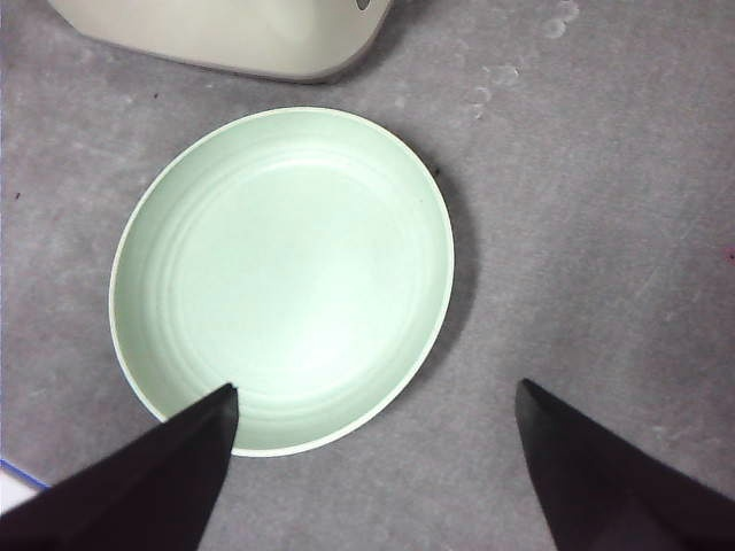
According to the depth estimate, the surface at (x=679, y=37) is 12 in from the camera.
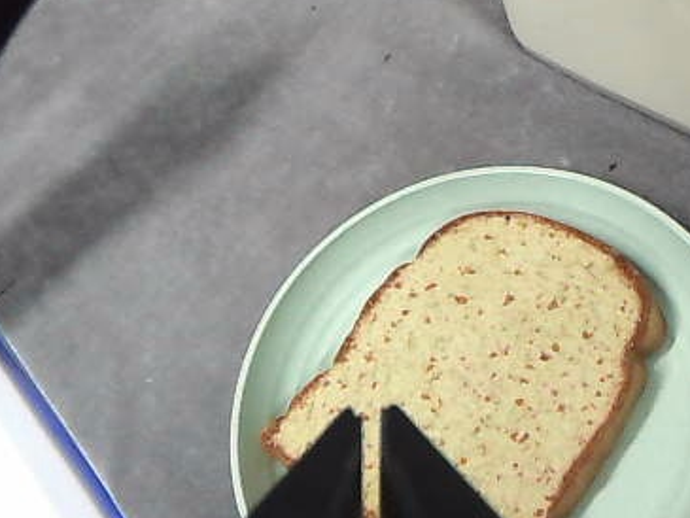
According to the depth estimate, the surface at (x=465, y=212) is 14 in from the camera.
